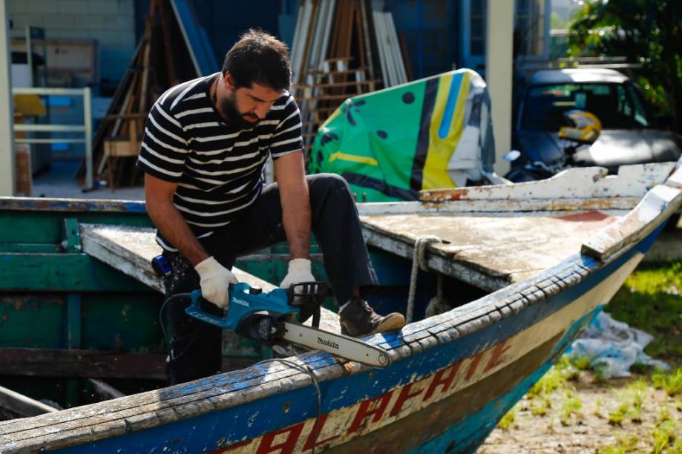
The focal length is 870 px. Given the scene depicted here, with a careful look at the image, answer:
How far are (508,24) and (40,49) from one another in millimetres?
7809

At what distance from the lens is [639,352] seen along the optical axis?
5918mm

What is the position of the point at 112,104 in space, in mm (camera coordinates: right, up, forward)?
(-3110, 1671, 11812)

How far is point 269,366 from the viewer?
2.64 metres

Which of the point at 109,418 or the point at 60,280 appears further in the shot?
the point at 60,280

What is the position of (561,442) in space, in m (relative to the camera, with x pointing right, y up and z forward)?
(1.20, -1.17, 4.71)

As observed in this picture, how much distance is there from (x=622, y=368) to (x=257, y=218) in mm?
3180

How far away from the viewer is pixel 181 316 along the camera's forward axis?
11.3 ft

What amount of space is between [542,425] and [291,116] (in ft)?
8.40

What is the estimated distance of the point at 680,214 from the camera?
8.80 m

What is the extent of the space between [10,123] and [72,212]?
5.02 m

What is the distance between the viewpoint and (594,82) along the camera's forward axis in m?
10.2

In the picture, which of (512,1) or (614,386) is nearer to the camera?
(614,386)

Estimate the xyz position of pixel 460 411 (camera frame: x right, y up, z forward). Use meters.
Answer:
(0.51, -0.79, 3.71)

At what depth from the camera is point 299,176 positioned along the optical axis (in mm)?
3350

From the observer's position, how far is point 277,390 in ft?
8.19

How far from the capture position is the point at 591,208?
19.2 feet

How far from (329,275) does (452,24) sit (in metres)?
11.2

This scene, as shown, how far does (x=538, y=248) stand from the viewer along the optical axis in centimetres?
473

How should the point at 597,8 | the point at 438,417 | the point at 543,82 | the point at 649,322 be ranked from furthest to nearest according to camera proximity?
the point at 597,8, the point at 543,82, the point at 649,322, the point at 438,417

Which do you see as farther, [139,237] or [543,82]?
[543,82]

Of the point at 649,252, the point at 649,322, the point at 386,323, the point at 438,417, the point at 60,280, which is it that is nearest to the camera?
the point at 386,323

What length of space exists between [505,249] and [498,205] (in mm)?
1202
